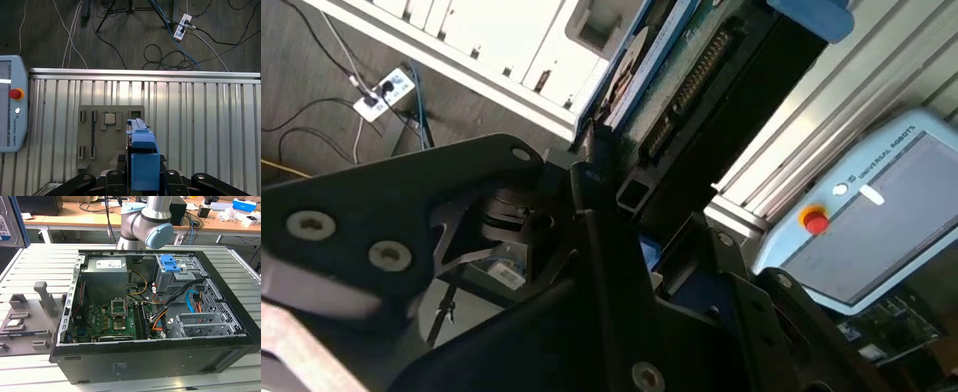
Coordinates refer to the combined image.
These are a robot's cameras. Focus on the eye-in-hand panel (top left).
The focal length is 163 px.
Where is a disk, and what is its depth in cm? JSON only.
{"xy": [140, 137], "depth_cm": 12.4}
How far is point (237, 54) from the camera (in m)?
1.380
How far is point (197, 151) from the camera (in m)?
0.502
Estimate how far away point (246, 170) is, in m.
0.494
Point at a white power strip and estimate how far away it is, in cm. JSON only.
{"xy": [182, 23], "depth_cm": 138.0}
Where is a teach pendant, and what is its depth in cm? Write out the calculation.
Pixel: (12, 106)
Edge pixels: (14, 55), (14, 152)
Size in pixels = 152 - 55 = 97 px
Real size ≈ 29.3 cm
Depth = focal length * real size / size in pixels = 163 * 29.3 / 97 = 49.2 cm
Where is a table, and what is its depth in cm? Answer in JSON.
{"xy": [204, 122], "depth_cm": 51.0}
